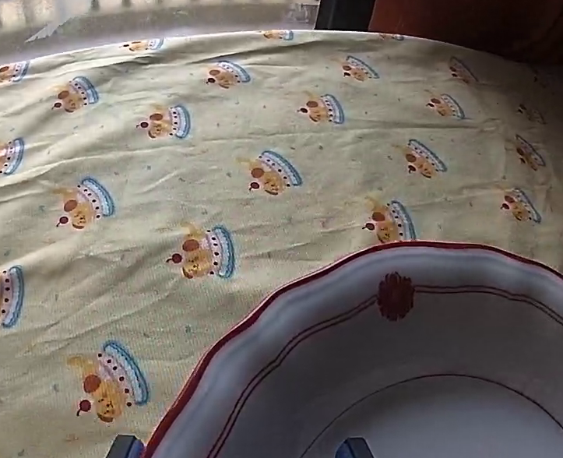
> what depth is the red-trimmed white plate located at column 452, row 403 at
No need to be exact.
Judging by eye, the red-trimmed white plate located at column 452, row 403 is 131 millimeters from the camera.
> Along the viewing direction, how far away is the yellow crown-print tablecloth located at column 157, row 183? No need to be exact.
The yellow crown-print tablecloth located at column 157, row 183 sits 285 millimeters from the camera.
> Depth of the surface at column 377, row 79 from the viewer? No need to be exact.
Looking through the camera, the surface at column 377, row 79 is about 403 millimeters away.
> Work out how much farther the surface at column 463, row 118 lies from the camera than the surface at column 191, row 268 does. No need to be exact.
The range offset of the surface at column 463, row 118 beyond the surface at column 191, row 268 is 138 millimeters.
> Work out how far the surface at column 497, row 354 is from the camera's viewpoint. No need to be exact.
The estimated depth of the surface at column 497, row 354 from the camera is 135 millimeters.
